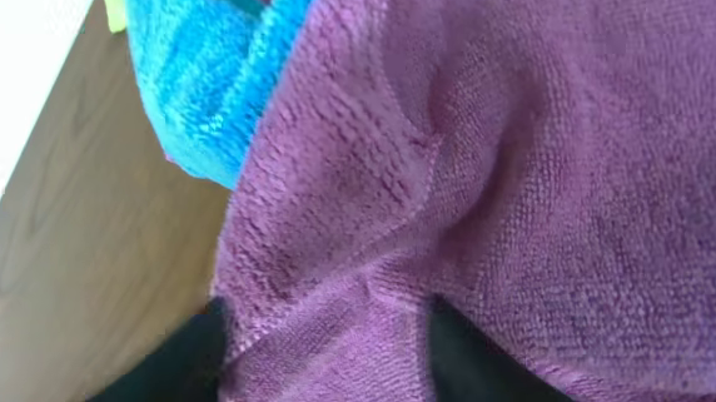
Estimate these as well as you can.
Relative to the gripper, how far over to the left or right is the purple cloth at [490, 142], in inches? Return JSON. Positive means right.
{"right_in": 1.9}
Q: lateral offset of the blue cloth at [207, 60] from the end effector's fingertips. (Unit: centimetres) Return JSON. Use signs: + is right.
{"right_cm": -3.9}
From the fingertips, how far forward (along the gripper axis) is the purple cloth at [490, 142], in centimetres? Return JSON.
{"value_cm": 3.6}
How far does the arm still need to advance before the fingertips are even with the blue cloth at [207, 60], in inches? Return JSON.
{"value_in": 2.7}
